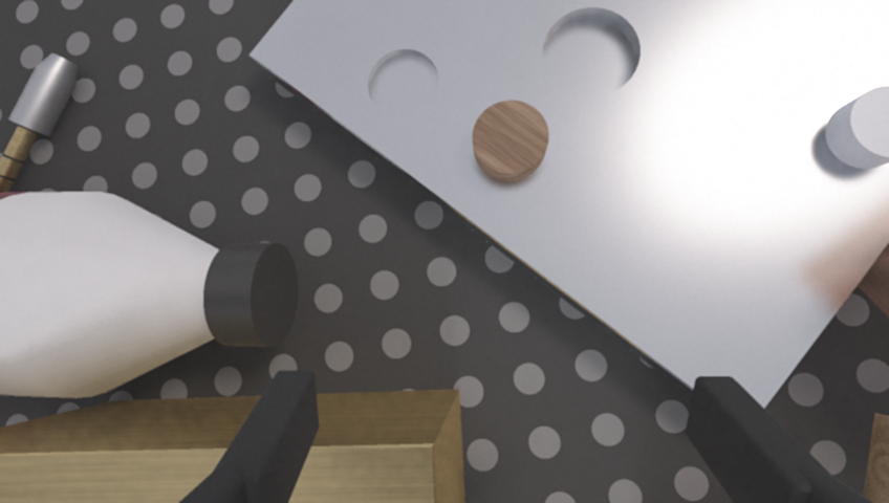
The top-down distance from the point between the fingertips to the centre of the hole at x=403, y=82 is 10 cm.
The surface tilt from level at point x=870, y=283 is 90°.
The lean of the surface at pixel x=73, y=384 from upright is 23°.
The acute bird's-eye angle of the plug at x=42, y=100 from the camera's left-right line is 66°.
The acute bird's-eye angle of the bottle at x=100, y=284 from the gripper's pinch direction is 0°.
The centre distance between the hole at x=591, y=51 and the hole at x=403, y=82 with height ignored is 6 cm.
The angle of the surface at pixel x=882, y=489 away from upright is 20°.
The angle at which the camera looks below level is 81°.
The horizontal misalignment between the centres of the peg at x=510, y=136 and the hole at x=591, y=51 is 4 cm.
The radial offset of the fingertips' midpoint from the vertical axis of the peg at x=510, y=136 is 7 cm.
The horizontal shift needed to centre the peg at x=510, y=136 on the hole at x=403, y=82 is 4 cm.
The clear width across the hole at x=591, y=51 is 3 cm.
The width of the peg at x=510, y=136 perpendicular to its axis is 2 cm.
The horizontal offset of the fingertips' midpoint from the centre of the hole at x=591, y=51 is 10 cm.
